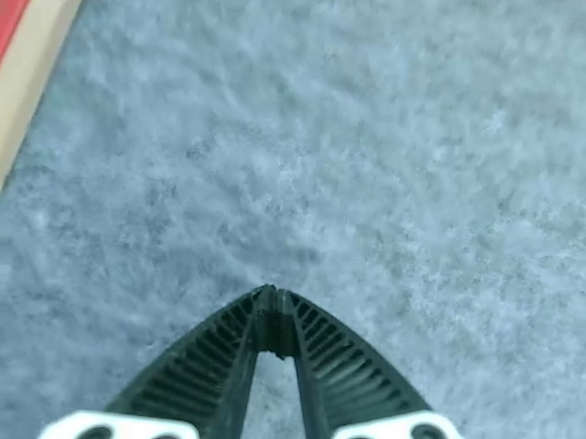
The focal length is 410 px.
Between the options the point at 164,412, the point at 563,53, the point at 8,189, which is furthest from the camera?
the point at 563,53

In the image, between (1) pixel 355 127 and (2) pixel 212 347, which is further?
(1) pixel 355 127

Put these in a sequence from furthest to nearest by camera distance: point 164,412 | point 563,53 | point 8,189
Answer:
point 563,53
point 8,189
point 164,412

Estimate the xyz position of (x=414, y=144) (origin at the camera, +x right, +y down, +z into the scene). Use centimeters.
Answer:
(4.0, -2.8, 15.0)

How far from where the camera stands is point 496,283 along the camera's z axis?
0.15 meters

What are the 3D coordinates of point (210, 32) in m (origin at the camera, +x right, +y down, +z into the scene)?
(-0.033, -0.065, 0.145)

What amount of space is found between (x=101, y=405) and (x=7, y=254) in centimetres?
5.2

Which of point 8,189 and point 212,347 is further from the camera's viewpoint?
point 8,189

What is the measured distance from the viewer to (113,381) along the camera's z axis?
120 mm

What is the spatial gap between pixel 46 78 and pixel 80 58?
0.01 metres

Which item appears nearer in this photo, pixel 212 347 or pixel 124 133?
pixel 212 347

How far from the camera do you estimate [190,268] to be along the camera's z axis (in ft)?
0.42

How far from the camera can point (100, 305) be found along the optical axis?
0.12m

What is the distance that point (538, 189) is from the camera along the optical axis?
15.5 centimetres

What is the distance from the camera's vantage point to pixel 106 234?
0.414ft

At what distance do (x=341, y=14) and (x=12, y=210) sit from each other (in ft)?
0.42

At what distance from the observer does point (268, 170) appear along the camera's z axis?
0.14 m

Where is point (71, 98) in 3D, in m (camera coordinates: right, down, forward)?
(-0.074, -0.039, 0.133)

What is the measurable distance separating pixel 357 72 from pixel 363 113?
0.02 metres

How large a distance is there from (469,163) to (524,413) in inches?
3.49

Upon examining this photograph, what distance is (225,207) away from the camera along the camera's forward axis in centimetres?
13.4

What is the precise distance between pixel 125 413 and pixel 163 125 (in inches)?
3.56

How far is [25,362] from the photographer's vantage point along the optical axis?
11.7 centimetres
